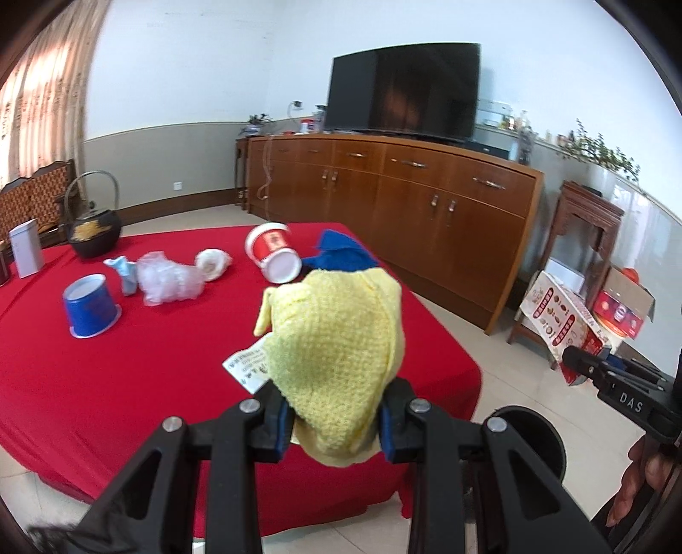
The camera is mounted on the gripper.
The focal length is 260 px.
Q: The wooden sideboard at (405, 192) further away than the white wad at (213, 262)? (yes/no)
A: Yes
Q: camera to the red table at (128, 384) distance pls
Roughly is fine. Say it as you would aloud.
A: Eighteen centimetres
Q: If you measured from the camera, how much farther would the spot at pixel (503, 286) be than the light blue scrap at (124, 273)? Roughly is fine. Say it as you would aloud.
A: Sixty-eight centimetres
